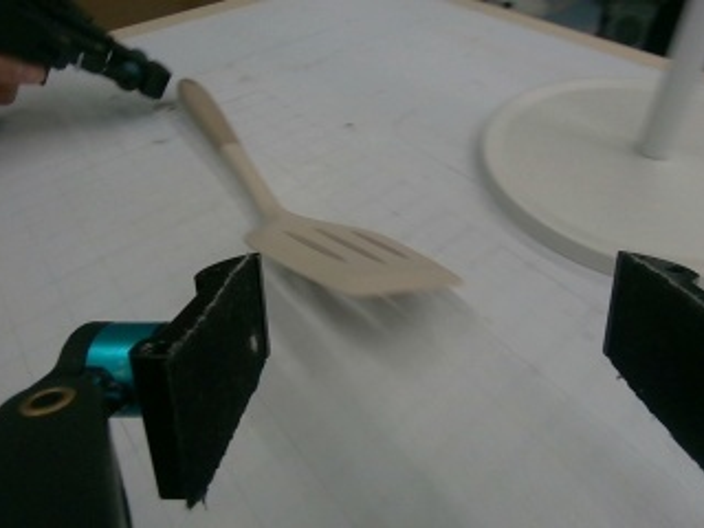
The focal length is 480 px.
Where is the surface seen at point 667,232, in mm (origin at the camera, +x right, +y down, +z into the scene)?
(160, -16, 229)

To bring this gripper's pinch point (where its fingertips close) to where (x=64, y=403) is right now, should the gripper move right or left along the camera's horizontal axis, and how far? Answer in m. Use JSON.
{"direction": "left", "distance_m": 0.053}

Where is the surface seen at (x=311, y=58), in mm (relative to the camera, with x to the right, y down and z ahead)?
(-37, -189, 442)

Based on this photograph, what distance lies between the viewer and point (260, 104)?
385 mm

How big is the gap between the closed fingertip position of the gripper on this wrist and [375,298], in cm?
12.1

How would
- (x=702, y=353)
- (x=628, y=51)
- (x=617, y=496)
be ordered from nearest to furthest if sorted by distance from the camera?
(x=702, y=353) < (x=617, y=496) < (x=628, y=51)

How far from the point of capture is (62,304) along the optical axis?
0.812 ft

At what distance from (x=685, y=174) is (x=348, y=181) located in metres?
0.198

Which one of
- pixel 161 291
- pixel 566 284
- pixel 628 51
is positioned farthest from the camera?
pixel 628 51

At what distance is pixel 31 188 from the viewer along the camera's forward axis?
0.324 m

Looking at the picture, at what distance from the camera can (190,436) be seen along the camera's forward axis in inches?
2.82

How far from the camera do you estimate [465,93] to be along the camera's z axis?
373mm

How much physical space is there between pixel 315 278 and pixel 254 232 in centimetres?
6.6

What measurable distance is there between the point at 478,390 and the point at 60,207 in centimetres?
27.1

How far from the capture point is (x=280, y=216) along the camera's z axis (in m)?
0.278

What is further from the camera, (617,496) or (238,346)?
(617,496)

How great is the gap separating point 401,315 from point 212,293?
0.483ft

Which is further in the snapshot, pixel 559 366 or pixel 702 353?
pixel 559 366

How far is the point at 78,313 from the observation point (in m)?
0.242

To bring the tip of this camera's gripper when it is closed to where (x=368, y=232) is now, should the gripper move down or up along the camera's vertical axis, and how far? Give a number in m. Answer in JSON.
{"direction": "up", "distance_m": 0.024}

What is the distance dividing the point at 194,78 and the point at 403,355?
34.1 centimetres

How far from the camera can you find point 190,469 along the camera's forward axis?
0.071m

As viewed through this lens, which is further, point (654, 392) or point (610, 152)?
point (610, 152)

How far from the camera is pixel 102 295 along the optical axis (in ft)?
0.818

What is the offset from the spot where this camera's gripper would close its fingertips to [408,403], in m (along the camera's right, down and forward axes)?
(0.006, 0.050, 0.080)

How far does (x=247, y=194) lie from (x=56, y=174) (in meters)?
0.139

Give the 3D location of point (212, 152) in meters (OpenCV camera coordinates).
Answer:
(-0.096, -0.077, 0.339)
